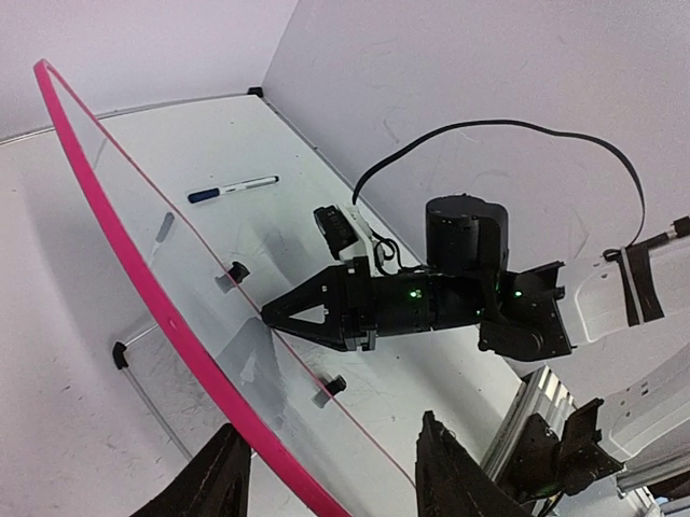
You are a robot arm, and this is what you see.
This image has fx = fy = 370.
the surface at [311, 347] camera range - 390 mm
Euclidean distance the surface at [56, 156] to the surface at [386, 135] - 491 mm
depth at the surface at [51, 35] - 320 mm
viewer distance to the surface at [242, 278] - 404 mm
